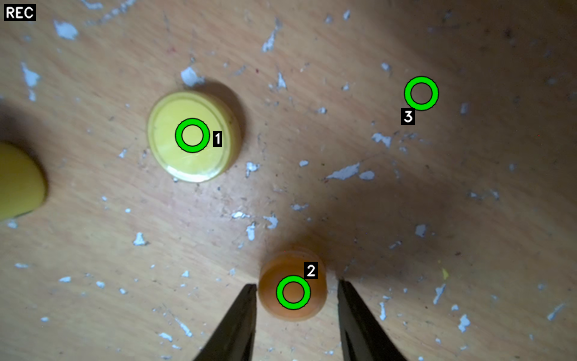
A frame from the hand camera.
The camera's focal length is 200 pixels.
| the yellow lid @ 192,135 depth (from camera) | 78 mm. |
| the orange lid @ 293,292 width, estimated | 31 mm. |
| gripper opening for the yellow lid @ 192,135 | 34 mm. |
